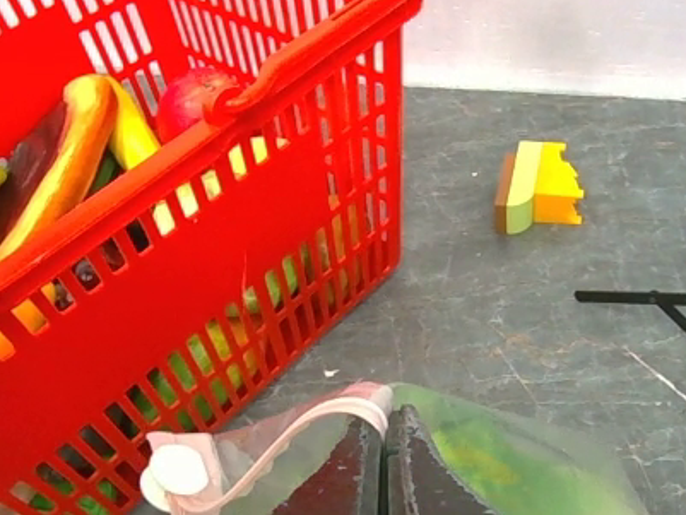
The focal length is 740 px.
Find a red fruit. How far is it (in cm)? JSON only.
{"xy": [182, 94], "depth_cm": 55.5}
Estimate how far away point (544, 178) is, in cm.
58.8
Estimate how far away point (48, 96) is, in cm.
56.9
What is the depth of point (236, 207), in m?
0.399
